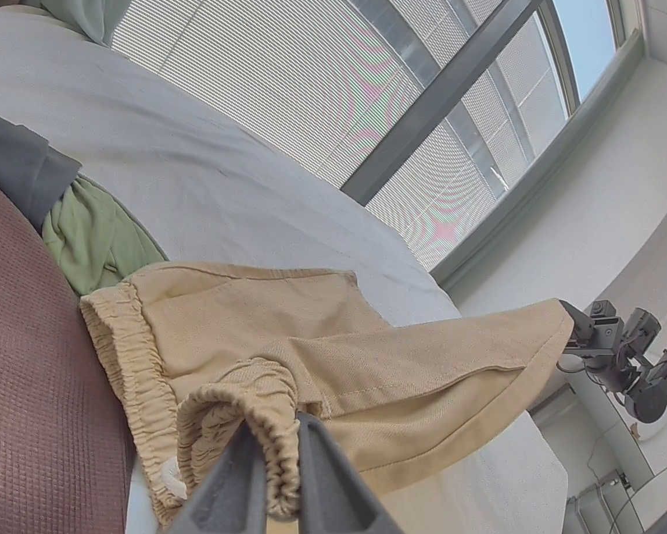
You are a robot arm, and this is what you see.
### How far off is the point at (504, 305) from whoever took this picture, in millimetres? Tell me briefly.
The distance from the camera to the point at (504, 305) is 1969 mm.

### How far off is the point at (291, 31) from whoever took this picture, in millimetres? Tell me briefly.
The distance from the camera to the point at (291, 31) is 950 mm.

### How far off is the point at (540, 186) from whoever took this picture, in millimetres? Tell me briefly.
The distance from the camera to the point at (540, 186) is 1878 mm.

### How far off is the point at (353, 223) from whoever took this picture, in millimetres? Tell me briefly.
The distance from the camera to the point at (353, 223) is 1015 mm.

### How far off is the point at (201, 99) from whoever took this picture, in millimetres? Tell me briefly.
The distance from the camera to the point at (201, 99) is 969 mm.

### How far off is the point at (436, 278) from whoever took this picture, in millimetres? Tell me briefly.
The distance from the camera to the point at (436, 278) is 2146 mm.

